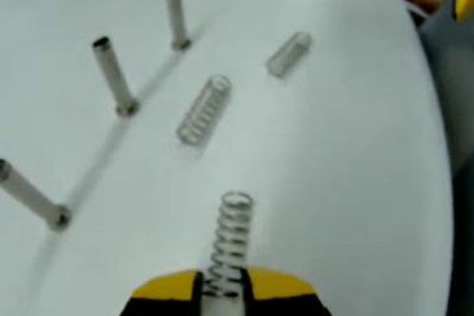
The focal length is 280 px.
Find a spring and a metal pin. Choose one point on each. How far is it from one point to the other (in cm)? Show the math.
Spring: pixel (224, 277), depth: about 11.8 cm
Metal pin: pixel (5, 175), depth: about 9.2 cm
Difference in the image plane: about 10.6 cm
Depth difference = 11.8 - 9.2 = 2.6 cm
Distance = sqrt(difference in the image plane^2 + depth difference^2) = sqrt(10.6^2 + 2.6^2) = 10.9 cm
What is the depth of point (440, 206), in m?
0.126
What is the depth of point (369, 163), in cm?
14.9
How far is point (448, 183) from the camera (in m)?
0.134
